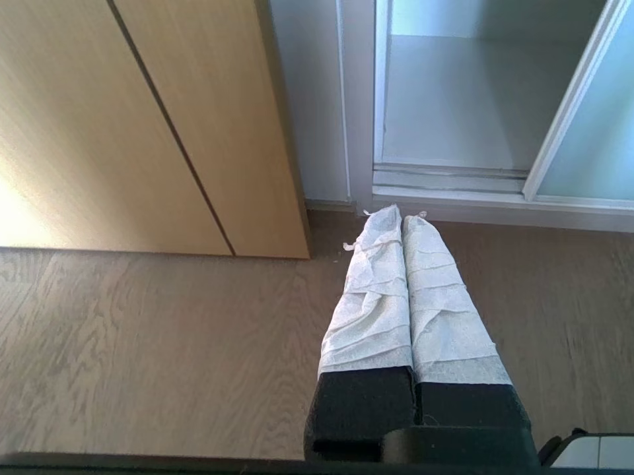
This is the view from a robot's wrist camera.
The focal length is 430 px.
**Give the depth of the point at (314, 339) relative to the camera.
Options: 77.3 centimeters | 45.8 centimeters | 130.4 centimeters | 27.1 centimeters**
77.3 centimeters

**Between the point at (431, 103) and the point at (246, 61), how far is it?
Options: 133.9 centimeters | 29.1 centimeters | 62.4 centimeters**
62.4 centimeters

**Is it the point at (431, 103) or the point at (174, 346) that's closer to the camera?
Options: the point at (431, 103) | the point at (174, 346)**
the point at (174, 346)

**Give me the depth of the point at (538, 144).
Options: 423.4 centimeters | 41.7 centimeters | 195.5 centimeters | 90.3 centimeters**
90.3 centimeters

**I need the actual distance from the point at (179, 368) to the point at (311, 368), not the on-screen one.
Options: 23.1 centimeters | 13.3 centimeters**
23.1 centimeters

